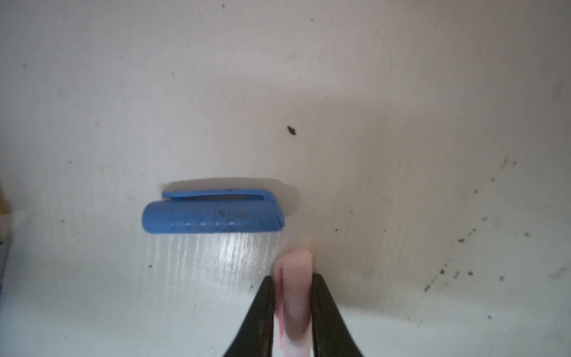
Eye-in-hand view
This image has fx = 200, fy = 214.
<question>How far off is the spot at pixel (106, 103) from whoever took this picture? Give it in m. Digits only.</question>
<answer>0.083</answer>
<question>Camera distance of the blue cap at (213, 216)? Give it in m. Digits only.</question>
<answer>0.082</answer>
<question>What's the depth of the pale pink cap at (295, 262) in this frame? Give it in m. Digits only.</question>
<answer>0.092</answer>
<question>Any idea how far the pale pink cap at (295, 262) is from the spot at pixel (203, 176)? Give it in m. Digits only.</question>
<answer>0.055</answer>
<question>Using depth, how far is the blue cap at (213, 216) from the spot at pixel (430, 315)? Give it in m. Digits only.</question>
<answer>0.111</answer>
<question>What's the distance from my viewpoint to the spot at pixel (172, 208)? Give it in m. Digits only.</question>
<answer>0.081</answer>
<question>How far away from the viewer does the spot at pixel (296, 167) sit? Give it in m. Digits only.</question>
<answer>0.086</answer>
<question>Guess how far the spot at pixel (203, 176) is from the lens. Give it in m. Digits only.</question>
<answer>0.088</answer>
